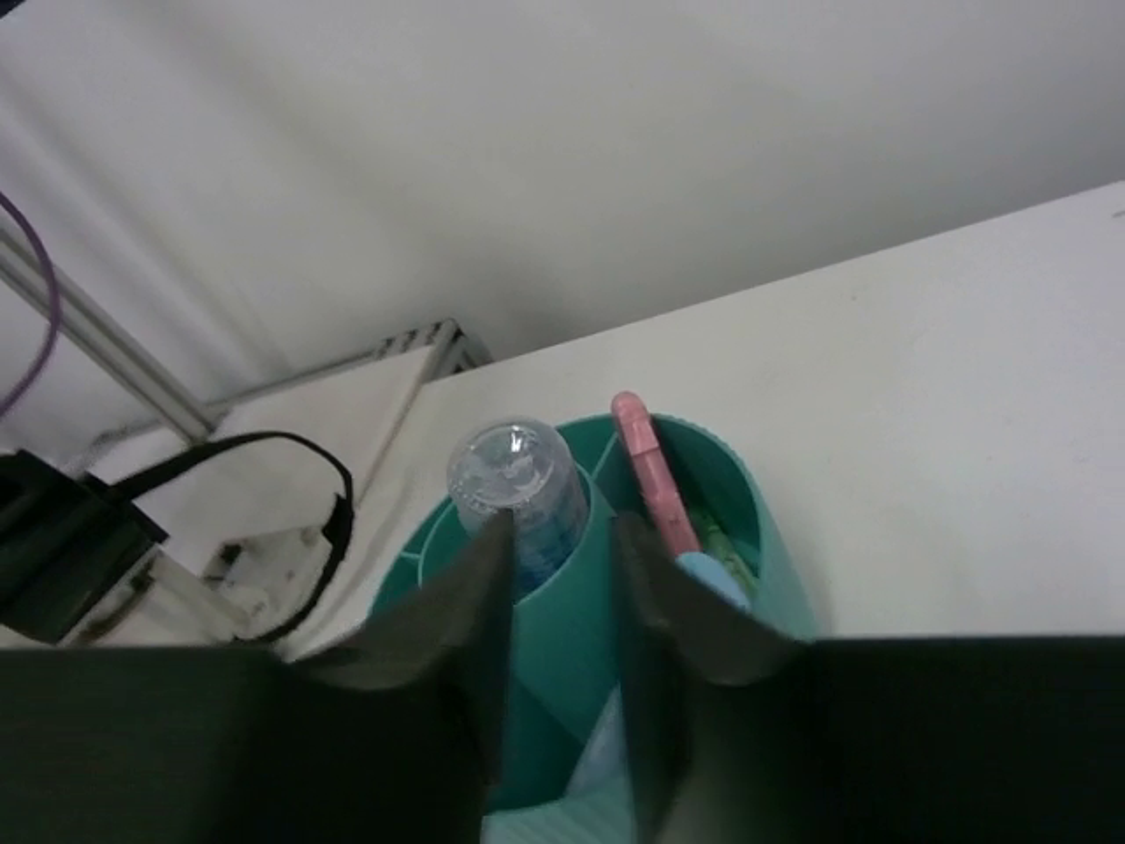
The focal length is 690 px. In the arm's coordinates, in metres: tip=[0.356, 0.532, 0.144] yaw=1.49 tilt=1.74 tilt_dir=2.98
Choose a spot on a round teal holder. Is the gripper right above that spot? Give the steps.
Round teal holder: at (565, 667)
Going straight down, the gripper lands at: (759, 809)
Gap right in the image ~ -0.024 m
Gap up in the image ~ 0.002 m
Image right, in the arm's axes = (cos(yaw), sin(yaw)) = (cos(1.49), sin(1.49)) = (0.081, 0.997)
Image up, in the arm's axes = (-sin(yaw), cos(yaw)) = (-0.997, 0.081)
Move = gap right * image right + gap up * image up = -0.024 * (0.081, 0.997) + 0.002 * (-0.997, 0.081) = (-0.004, -0.024) m
Goal = tip + move = (0.356, 0.532) + (-0.004, -0.024) = (0.352, 0.508) m
Length of the move = sqrt((-0.004)**2 + (-0.024)**2) = 0.024 m
Lined up (within 0.02 m)? 0.024 >= 0.02, so no
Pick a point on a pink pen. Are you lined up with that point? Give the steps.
Pink pen: at (630, 414)
Going straight down, the gripper lands at: (759, 809)
Gap right in the image ~ 0.005 m (measured in the arm's xy plane; from this camera angle, the point appears left of the landing spot)
Gap up in the image ~ 0.092 m
Image right, in the arm's axes = (cos(yaw), sin(yaw)) = (cos(1.49), sin(1.49)) = (0.081, 0.997)
Image up, in the arm's axes = (-sin(yaw), cos(yaw)) = (-0.997, 0.081)
Move = gap right * image right + gap up * image up = 0.005 * (0.081, 0.997) + 0.092 * (-0.997, 0.081) = (-0.091, 0.012) m
Goal = tip + move = (0.356, 0.532) + (-0.091, 0.012) = (0.265, 0.544) m
Length of the move = sqrt((-0.091)**2 + 0.012**2) = 0.092 m
Lined up (within 0.02 m)? 0.092 >= 0.02, so no
